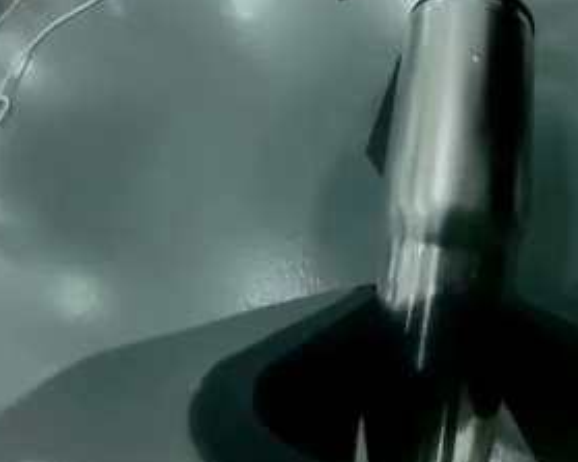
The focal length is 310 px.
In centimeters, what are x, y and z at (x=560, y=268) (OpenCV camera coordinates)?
(18.5, 4.1, 17.2)

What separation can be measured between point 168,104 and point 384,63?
0.787 ft

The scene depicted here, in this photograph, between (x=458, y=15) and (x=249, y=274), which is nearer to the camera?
(x=458, y=15)

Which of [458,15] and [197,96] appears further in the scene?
[197,96]

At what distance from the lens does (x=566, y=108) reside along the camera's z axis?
18.4 cm

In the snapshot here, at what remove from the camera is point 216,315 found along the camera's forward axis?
26.2 cm

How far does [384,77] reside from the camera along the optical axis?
258 millimetres

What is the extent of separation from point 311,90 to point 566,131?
243 millimetres

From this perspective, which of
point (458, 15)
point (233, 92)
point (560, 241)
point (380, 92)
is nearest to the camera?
point (458, 15)

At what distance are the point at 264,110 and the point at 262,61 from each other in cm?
7.0

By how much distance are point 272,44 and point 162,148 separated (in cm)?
15.8

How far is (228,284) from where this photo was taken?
0.26 metres

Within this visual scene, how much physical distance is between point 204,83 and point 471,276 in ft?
1.13

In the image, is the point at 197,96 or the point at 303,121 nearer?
the point at 303,121

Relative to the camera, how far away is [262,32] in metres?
0.33

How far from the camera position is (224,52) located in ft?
1.12

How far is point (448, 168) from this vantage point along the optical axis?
0.229 feet

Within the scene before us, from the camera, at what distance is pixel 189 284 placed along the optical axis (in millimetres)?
277

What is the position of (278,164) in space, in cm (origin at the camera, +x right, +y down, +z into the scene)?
(-1.0, -5.5, 27.4)

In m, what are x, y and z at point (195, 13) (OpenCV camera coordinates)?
(-0.154, -0.283, 0.394)

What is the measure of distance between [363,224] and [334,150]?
0.229ft

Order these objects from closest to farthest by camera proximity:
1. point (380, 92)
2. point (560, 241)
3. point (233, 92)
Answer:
1. point (560, 241)
2. point (380, 92)
3. point (233, 92)

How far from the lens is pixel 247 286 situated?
0.26m
